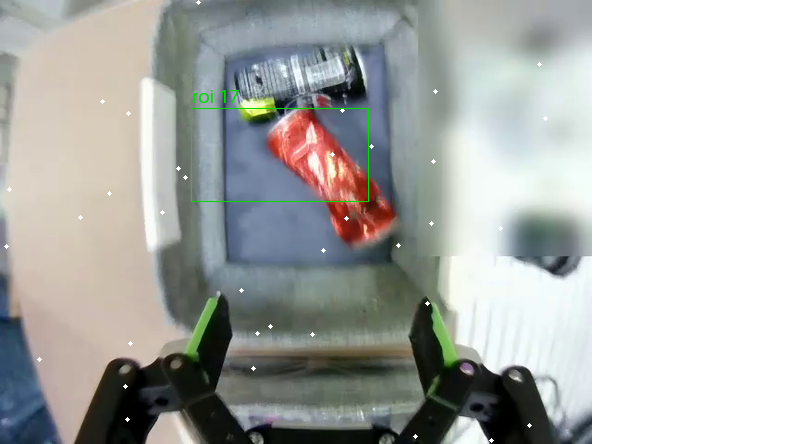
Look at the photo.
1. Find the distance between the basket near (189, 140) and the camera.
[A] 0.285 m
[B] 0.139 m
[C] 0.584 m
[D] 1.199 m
A
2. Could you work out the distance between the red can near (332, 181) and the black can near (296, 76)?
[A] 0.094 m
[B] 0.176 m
A
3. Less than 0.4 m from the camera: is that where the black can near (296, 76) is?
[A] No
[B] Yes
B
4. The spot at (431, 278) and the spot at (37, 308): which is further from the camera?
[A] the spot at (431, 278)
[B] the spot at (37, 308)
B
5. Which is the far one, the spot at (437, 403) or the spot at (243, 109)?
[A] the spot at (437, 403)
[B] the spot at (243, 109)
B
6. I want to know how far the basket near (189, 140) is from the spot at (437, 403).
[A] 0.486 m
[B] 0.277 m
B
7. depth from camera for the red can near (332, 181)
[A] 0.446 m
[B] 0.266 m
B
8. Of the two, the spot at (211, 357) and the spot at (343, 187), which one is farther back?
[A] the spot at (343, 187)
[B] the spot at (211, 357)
A
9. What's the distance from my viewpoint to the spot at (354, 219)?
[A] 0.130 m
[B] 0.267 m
B
